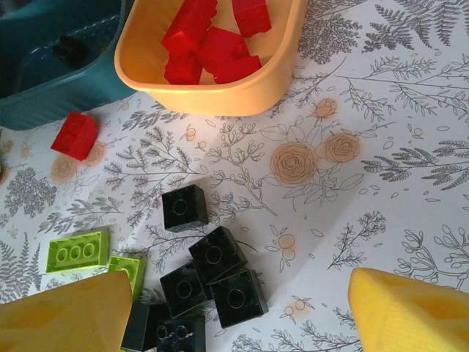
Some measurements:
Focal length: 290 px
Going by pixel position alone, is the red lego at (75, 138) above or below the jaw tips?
In the camera image, the red lego at (75, 138) is above the jaw tips.

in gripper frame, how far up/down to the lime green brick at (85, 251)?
The TCP, moving up or down in the gripper frame to center on the lime green brick at (85, 251), needs to go 0.106 m down.

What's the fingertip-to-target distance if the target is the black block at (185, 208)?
Around 0.149 m to the black block at (185, 208).

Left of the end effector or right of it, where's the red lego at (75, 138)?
From what I can see, left.

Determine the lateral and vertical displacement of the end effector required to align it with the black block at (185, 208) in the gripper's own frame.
To center the black block at (185, 208) on the tool axis, the gripper moves 0.043 m left and 0.052 m down.

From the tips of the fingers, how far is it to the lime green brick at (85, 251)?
About 0.229 m from the lime green brick at (85, 251).

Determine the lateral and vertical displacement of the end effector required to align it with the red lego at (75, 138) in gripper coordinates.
In the end effector's frame, pointing the fingers straight at the red lego at (75, 138) calls for a shift of 0.172 m left and 0.021 m down.

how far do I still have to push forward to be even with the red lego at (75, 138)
0.225 m from the fingertips.

